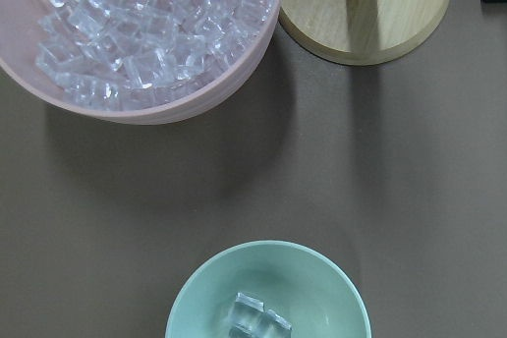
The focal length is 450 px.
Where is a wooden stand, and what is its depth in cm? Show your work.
Location: (364, 24)
Endpoints: (288, 32), (431, 32)
Apparent size = 431 - 288 = 143 px
Physical size ~ 11.6 cm
Distance = focal length * physical size / apparent size = 450 * 11.6 / 143 = 36.5 cm
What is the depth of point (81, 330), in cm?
35.7
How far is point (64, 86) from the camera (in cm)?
29.7
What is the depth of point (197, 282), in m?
0.312
